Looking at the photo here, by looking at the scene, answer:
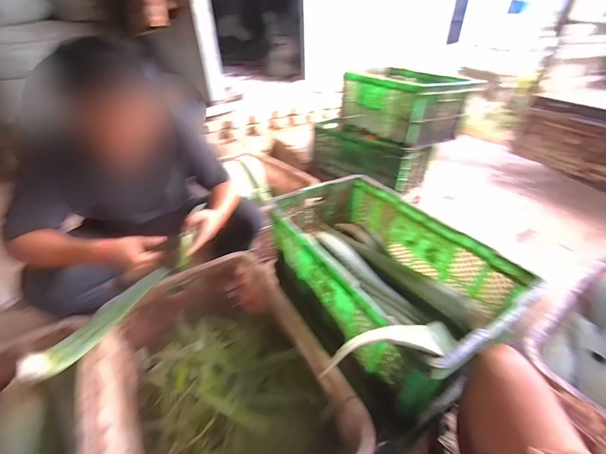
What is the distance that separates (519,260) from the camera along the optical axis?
2.305 m

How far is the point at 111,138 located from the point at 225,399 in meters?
0.769

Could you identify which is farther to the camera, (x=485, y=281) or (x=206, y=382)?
(x=485, y=281)

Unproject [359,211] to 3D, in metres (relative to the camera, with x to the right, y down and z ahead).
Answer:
(0.222, -0.062, 1.111)

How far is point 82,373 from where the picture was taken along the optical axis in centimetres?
66.9

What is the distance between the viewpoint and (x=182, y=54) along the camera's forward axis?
1.891 m

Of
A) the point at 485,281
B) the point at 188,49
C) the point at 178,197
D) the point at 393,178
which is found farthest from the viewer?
the point at 188,49

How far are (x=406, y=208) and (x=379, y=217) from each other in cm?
12.2

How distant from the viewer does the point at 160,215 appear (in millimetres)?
1051

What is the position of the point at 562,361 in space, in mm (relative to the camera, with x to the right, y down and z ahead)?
(768, 397, 840)

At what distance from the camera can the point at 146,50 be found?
2.053 meters

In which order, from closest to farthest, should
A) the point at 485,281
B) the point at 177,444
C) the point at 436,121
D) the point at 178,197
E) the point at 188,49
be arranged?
the point at 177,444 < the point at 485,281 < the point at 178,197 < the point at 436,121 < the point at 188,49

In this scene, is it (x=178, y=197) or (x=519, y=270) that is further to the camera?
(x=178, y=197)

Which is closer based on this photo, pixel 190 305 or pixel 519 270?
pixel 519 270

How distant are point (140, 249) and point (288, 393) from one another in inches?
20.70

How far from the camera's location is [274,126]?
8.078 feet

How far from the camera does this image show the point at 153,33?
1939mm

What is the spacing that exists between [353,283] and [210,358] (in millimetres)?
434

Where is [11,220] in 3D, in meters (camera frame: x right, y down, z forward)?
(-0.769, -0.018, 0.750)

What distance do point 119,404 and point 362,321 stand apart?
593 millimetres

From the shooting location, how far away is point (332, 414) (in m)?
0.677

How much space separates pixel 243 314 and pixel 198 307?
17.2 cm

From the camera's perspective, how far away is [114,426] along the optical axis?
59.2 centimetres
